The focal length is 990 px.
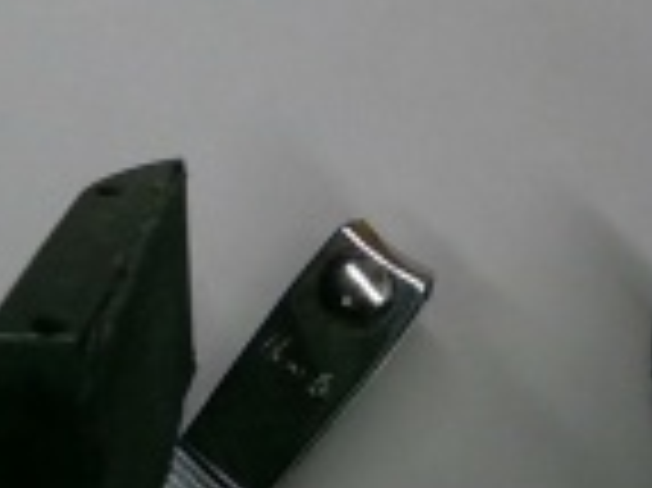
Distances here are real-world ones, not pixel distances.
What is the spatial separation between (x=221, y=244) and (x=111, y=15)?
39mm

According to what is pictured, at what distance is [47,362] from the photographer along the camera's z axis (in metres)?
0.065

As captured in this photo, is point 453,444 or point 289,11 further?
point 289,11

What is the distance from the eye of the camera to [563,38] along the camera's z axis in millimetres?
126

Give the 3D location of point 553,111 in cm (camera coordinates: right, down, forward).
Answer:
(2.9, -1.7, 12.3)

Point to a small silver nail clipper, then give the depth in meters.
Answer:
[307, 389], 0.103 meters

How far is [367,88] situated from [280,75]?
1.2 cm

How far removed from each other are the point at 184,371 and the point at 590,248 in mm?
49

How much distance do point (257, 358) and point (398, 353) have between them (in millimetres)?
18

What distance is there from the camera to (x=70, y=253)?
7.6cm

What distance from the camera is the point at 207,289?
118 mm

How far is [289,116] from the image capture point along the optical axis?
0.126m

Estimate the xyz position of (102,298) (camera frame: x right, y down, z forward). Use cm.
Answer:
(-1.6, 0.4, 7.0)

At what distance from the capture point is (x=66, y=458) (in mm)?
67

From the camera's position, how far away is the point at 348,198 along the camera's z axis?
12.1 cm

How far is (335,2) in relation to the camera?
0.132 m

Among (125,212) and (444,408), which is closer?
(125,212)

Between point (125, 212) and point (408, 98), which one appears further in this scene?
point (408, 98)
